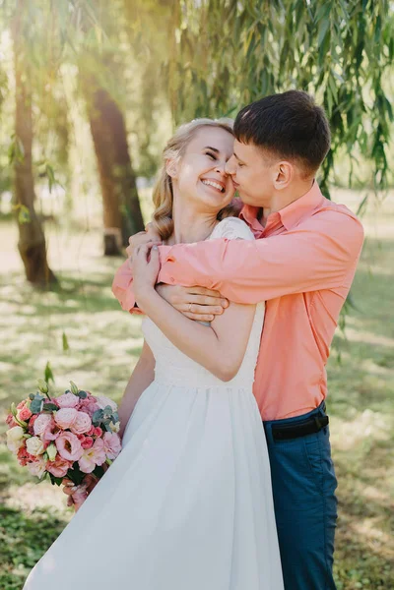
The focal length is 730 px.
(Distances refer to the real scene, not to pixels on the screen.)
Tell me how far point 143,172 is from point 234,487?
11758 millimetres

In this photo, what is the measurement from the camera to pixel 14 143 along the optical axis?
332 cm

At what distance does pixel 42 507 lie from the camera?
419 centimetres

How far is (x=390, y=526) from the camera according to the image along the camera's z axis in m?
3.90

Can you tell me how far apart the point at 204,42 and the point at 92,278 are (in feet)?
27.7

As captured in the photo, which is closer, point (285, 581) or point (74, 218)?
point (285, 581)

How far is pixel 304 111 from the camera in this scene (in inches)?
76.9

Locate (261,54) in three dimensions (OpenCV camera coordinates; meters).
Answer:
(0.26, -0.97, 2.94)

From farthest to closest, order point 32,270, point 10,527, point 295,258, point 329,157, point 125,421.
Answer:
point 32,270 → point 10,527 → point 329,157 → point 125,421 → point 295,258

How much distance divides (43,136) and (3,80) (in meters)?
1.18

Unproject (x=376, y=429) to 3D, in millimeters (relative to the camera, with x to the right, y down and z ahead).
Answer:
(1314, 983, 5344)

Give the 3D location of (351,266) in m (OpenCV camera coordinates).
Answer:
(0.42, -0.08, 2.01)

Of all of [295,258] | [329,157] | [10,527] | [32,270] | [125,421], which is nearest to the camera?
[295,258]

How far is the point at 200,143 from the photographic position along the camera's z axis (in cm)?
222

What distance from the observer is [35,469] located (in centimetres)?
203

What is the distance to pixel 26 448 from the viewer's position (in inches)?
81.0

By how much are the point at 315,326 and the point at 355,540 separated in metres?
2.17

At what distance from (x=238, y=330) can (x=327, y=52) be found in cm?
139

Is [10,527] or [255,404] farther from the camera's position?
[10,527]

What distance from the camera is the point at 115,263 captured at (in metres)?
13.1

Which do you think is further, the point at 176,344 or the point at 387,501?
the point at 387,501

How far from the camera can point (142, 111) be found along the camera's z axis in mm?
13188

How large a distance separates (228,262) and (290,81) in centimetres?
149
